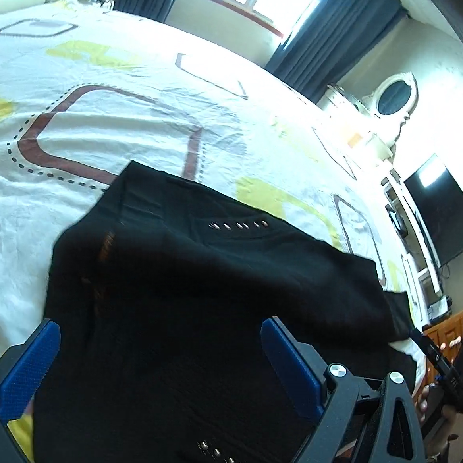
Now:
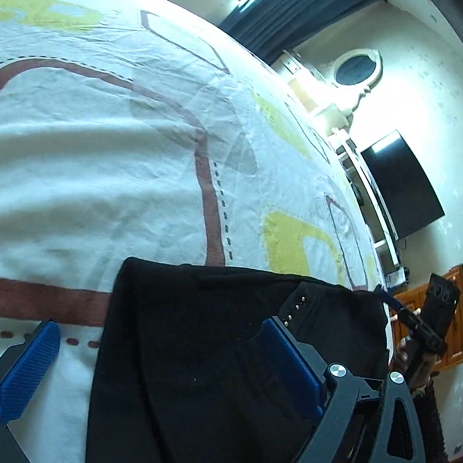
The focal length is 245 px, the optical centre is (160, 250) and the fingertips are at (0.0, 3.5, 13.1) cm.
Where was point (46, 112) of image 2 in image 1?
[102, 110]
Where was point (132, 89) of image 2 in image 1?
[155, 103]
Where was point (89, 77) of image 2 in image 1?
[129, 96]
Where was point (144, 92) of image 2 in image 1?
[162, 105]
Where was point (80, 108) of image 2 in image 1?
[121, 110]
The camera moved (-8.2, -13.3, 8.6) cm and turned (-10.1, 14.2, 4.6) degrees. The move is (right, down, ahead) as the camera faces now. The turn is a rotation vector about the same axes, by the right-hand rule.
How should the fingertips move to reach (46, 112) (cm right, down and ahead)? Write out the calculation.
Match in image 1: (102, 110)
Lens distortion: too large to triangulate
Depth ≈ 13.6 cm
Right of the camera ≈ -7.8 cm
Down from the camera ≈ -9.5 cm
From the fingertips = (right, down, depth) - fingertips = (-7.8, -9.5, 13.6) - (0.0, 3.5, 13.1) = (-7.8, -13.0, 0.5) cm
Between the fingers? no
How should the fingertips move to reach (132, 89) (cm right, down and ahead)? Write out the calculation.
Match in image 1: (155, 103)
Lens distortion: large, but it has little effect on this depth
Corrected for the turn = (155, 103) rotated by (10.1, -14.2, -4.6) degrees = (71, 31)
Parallax in x = 71 - 132 = -61 px
Pixels from centre = 71 - 160 = -89 px
Depth = (focal length · move right - pixels from centre · move ahead) / parallax = (245 · (-8.2) - (-89) · 8.6) / (-61) = (-2009 - (-765.4)) / (-61) = -1243.6 / (-61) = 20.4 cm
Right of the camera ≈ -2.7 cm
Down from the camera ≈ -16.0 cm
From the fingertips = (right, down, depth) - fingertips = (-2.7, -16.0, 20.4) - (0.0, 3.5, 13.1) = (-2.7, -19.5, 7.3) cm
Between the fingers? no
